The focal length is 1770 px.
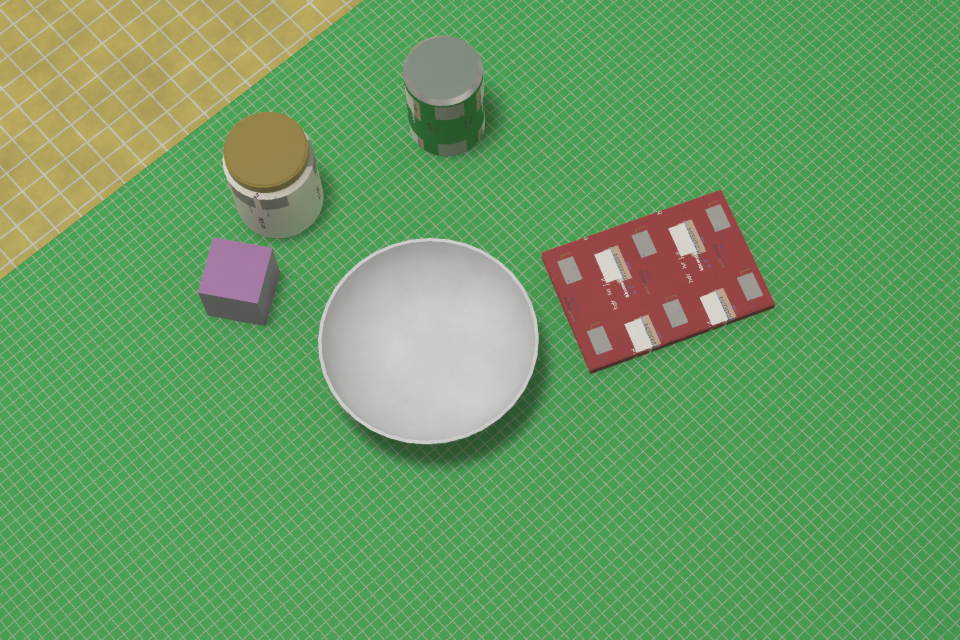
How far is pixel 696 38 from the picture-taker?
5.775 ft

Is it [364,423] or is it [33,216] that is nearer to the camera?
[364,423]

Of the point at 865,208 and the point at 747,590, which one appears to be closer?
the point at 747,590

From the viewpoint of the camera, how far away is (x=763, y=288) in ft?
5.406

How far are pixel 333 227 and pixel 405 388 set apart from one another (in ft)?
0.590

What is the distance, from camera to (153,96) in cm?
252.7

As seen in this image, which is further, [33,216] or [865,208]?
[33,216]

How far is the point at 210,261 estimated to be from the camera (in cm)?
162.0

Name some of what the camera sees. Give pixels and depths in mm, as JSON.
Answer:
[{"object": "bowl", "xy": [428, 341], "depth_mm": 1642}, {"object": "jar", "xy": [272, 175], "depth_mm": 1591}]

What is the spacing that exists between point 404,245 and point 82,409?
0.333 metres

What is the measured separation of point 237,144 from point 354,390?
0.809 ft

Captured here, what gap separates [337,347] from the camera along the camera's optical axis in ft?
5.292

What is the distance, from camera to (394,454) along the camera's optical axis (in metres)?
1.607

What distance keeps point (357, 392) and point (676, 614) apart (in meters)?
0.347

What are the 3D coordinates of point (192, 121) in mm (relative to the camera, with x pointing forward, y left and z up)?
(2511, 408, 281)

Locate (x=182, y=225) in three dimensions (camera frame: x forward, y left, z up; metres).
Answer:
(1.696, 0.285, 0.090)

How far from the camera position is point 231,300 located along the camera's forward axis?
1610 mm

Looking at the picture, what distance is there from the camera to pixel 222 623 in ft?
5.095
